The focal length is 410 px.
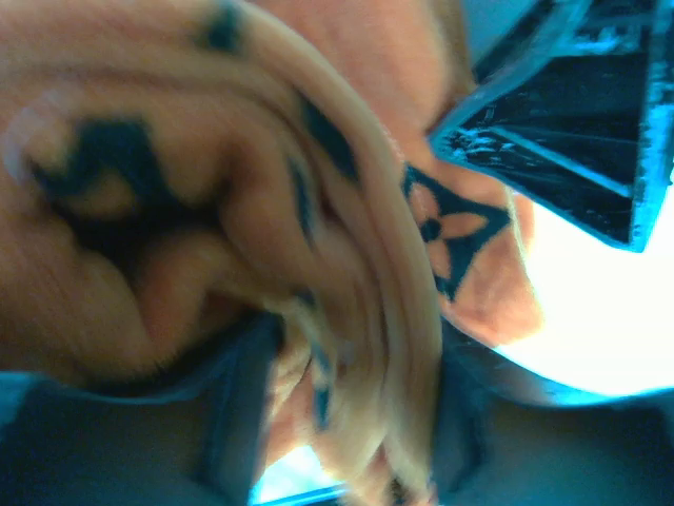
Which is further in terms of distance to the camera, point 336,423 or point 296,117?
point 336,423

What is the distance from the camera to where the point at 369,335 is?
0.113 metres

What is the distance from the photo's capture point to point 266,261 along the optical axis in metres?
0.107

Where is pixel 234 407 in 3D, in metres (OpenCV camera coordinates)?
(-0.026, 0.038, 0.100)

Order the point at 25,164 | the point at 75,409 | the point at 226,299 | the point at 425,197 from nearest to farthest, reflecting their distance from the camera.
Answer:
the point at 75,409, the point at 25,164, the point at 226,299, the point at 425,197

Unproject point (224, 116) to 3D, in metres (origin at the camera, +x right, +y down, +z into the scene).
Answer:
(-0.028, -0.033, 0.098)

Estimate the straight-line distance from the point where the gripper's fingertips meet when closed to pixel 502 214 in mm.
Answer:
73

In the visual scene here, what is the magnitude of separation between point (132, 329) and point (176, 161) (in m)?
0.040

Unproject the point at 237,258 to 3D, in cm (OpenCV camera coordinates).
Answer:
(-2.7, 0.1, 10.7)

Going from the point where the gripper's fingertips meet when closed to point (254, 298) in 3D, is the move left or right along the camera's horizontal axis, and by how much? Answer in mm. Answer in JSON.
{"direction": "left", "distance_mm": 25}

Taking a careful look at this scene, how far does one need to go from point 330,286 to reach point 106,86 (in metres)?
0.070

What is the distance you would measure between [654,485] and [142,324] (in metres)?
0.095

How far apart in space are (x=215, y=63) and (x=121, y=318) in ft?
0.205

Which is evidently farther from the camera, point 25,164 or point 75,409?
point 25,164

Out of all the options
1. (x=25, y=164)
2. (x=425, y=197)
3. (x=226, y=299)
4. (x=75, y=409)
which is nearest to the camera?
(x=75, y=409)

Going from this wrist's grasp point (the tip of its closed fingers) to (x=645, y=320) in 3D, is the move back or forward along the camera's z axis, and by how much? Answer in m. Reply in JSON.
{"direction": "forward", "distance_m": 0.077}

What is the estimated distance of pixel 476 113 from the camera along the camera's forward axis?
0.127 metres

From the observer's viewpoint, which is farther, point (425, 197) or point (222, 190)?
point (425, 197)

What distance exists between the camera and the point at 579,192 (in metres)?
0.119

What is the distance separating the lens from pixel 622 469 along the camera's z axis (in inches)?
1.73

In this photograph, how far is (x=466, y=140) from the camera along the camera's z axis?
13.7 centimetres

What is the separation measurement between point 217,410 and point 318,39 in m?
0.114

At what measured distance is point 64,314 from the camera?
3.54 inches

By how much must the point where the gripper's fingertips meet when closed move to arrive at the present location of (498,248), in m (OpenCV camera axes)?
(0.061, -0.021, 0.015)

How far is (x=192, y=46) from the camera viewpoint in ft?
0.301

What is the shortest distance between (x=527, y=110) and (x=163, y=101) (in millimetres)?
95

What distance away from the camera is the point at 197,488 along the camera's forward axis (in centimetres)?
7.7
